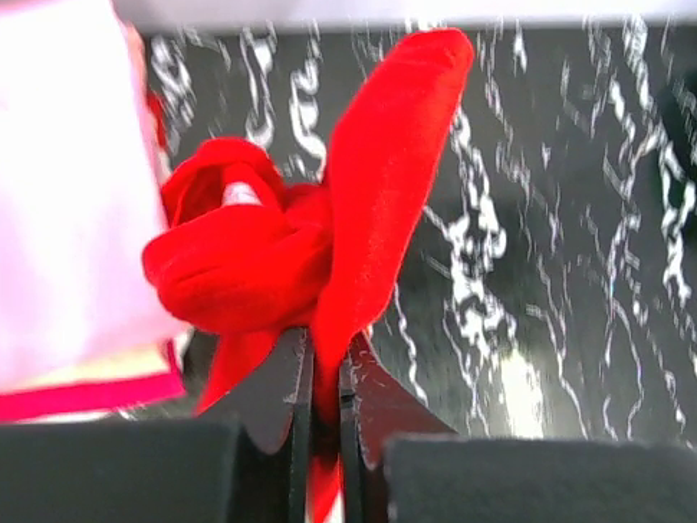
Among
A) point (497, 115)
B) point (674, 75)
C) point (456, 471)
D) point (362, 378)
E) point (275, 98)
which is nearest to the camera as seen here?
point (456, 471)

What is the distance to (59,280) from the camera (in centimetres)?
30.8

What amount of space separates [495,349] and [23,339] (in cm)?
35.3

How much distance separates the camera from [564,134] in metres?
0.526

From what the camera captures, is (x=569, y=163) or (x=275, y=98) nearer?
(x=275, y=98)

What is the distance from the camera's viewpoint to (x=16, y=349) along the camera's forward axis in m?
0.305

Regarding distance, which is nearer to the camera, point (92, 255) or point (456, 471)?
point (456, 471)

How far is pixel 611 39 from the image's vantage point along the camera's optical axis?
1.820 feet

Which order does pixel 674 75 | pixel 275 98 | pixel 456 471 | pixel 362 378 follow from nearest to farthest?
1. pixel 456 471
2. pixel 362 378
3. pixel 275 98
4. pixel 674 75

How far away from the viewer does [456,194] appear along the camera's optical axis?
0.491 metres

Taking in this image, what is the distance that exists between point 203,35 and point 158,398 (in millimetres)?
290

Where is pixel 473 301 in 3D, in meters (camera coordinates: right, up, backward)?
(0.107, -0.034, -0.481)

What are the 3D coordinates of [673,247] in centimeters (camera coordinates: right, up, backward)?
(31.1, 1.3, -53.9)

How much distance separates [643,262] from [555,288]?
3.87 inches

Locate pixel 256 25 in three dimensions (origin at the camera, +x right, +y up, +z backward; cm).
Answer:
(-7.7, 19.8, -46.3)

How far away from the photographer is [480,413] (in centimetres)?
47.0

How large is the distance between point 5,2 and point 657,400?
0.615 meters

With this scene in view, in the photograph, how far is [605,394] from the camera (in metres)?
0.500

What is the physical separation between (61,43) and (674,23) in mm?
579

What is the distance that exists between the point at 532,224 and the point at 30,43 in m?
0.406

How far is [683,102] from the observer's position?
1.855ft

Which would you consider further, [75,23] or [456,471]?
[75,23]

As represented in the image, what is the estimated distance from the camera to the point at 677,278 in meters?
0.536
